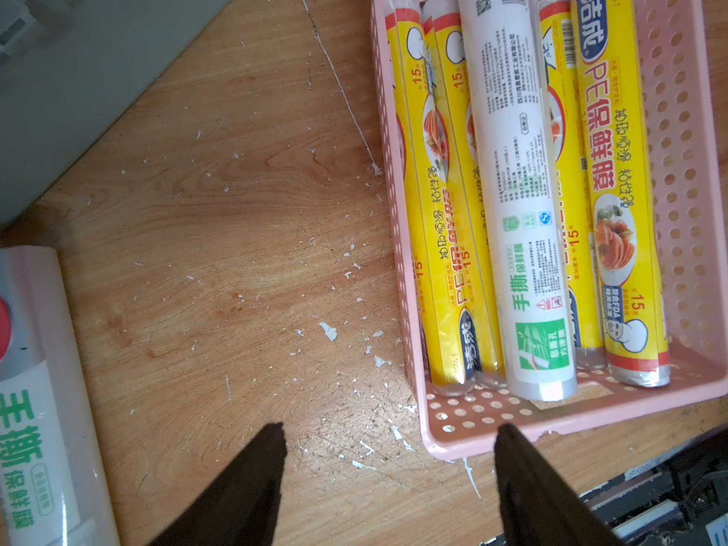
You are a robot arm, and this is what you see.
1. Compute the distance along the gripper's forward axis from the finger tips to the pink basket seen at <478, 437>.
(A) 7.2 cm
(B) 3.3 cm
(A)
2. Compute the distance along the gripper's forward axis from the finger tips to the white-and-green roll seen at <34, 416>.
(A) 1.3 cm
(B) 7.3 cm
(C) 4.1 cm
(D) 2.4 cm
(B)
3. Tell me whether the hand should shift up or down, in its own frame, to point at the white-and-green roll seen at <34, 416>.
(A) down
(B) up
(A)
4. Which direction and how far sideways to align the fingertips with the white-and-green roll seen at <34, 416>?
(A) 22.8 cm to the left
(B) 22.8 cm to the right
(A)
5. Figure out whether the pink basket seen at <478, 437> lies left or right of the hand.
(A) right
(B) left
(A)
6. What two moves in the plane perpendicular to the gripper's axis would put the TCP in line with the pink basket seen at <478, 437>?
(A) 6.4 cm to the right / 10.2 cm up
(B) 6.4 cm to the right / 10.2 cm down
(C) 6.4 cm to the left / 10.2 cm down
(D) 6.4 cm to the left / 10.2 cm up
(B)
